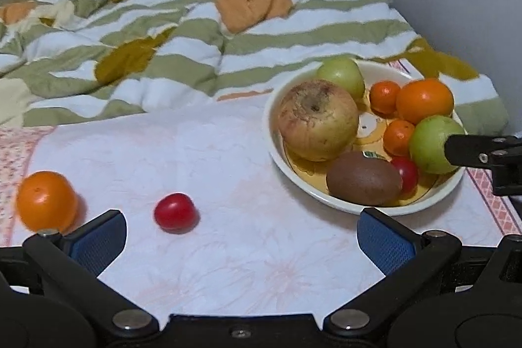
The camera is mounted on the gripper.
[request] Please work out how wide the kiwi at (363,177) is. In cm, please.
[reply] ~3.8 cm
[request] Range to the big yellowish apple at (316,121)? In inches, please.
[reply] ~11.9 in
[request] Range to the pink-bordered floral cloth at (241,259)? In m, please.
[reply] ~0.281 m
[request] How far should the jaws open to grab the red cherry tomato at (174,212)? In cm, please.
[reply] ~3.5 cm
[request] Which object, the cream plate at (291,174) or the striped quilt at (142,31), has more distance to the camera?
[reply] the striped quilt
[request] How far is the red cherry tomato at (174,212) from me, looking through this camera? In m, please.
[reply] ~0.290 m
